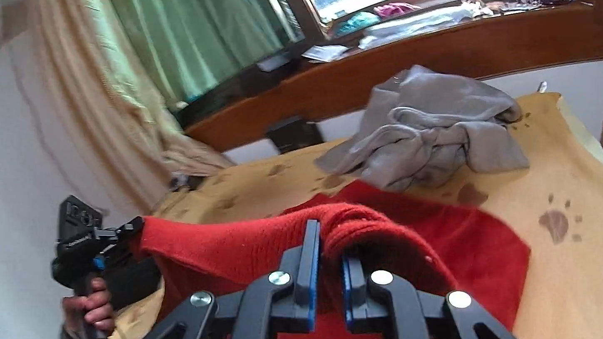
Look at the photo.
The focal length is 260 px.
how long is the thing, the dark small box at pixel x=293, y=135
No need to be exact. It's 12 centimeters long.
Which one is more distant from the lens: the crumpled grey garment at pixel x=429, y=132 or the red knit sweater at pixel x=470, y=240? That's the crumpled grey garment.
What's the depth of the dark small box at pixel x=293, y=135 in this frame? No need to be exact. The camera is 58 centimeters from the dark small box at pixel x=293, y=135.
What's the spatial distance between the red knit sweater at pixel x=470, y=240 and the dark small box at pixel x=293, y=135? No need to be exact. My estimate is 44 centimeters.
